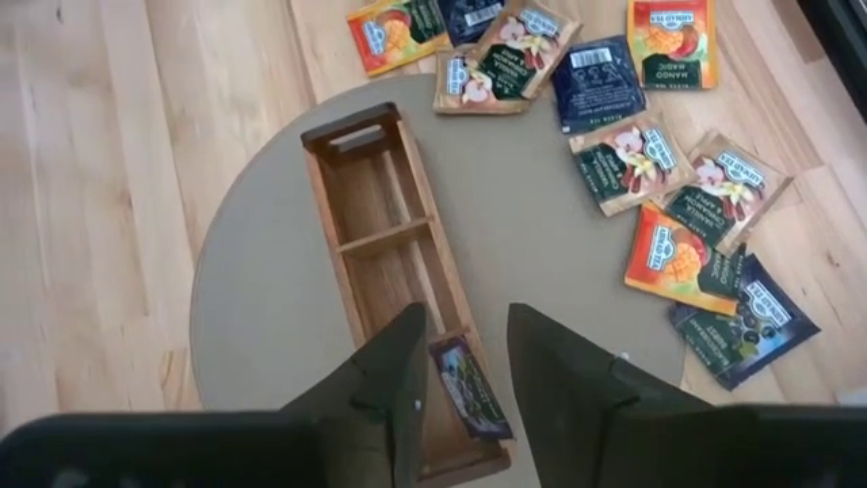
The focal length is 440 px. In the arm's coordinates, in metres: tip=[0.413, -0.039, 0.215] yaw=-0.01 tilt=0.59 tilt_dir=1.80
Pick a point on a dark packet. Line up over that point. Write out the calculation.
Dark packet: at (738, 343)
Going straight down, the gripper lands at: (490, 334)
Offset right in the picture ≈ 0.167 m
Offset up in the picture ≈ -0.006 m
Picture right, in the arm's axes = (cos(yaw), sin(yaw)) = (cos(-0.01), sin(-0.01)) = (1.000, -0.010)
Picture up, in the arm's axes = (-sin(yaw), cos(yaw)) = (0.010, 1.000)
Move = offset right · picture right + offset up · picture up = 0.167 · (1.000, -0.010) + (-0.006) · (0.010, 1.000) = (0.167, -0.008) m
Goal = tip + move = (0.413, -0.039) + (0.167, -0.008) = (0.580, -0.047) m
Length of the move = √(0.167² + (-0.008)²) = 0.167 m
Already lined up (within 0.02 m)? 0.167 ≥ 0.02, so no
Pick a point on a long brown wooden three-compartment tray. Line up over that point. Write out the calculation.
Long brown wooden three-compartment tray: at (396, 270)
Going straight down, the gripper lands at: (490, 334)
Offset right in the picture ≈ -0.070 m
Offset up in the picture ≈ 0.047 m
Picture right, in the arm's axes = (cos(yaw), sin(yaw)) = (cos(-0.01), sin(-0.01)) = (1.000, -0.010)
Picture up, in the arm's axes = (-sin(yaw), cos(yaw)) = (0.010, 1.000)
Move = offset right · picture right + offset up · picture up = -0.070 · (1.000, -0.010) + 0.047 · (0.010, 1.000) = (-0.070, 0.048) m
Goal = tip + move = (0.413, -0.039) + (-0.070, 0.048) = (0.343, 0.009) m
Length of the move = √((-0.070)² + 0.048²) = 0.085 m
Already lined up (within 0.02 m)? 0.085 ≥ 0.02, so no
